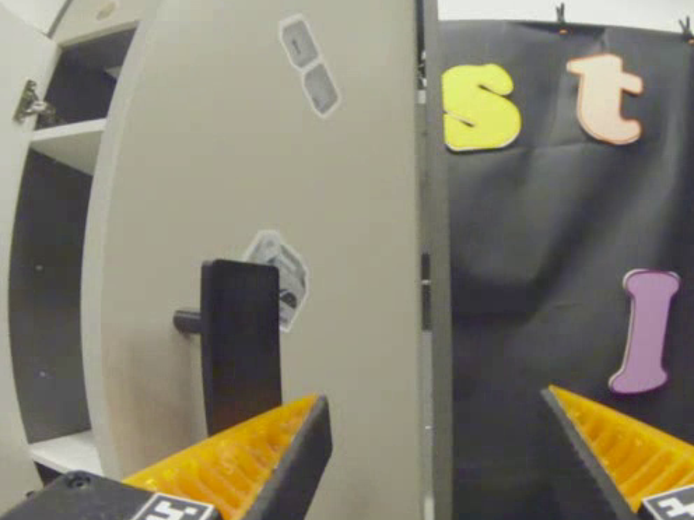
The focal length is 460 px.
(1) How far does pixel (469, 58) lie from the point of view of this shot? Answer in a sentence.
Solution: The depth of pixel (469, 58) is 89.6 centimeters.
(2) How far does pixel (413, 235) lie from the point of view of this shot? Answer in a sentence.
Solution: The depth of pixel (413, 235) is 34.6 centimeters.
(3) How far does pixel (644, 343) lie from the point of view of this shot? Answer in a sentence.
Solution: The depth of pixel (644, 343) is 74.3 centimeters.
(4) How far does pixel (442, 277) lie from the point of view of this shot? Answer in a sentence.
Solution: The depth of pixel (442, 277) is 34.1 centimeters.
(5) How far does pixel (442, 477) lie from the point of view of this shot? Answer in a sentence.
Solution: The depth of pixel (442, 477) is 34.0 centimeters.
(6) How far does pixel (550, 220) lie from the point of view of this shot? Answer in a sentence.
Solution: The depth of pixel (550, 220) is 80.6 centimeters.
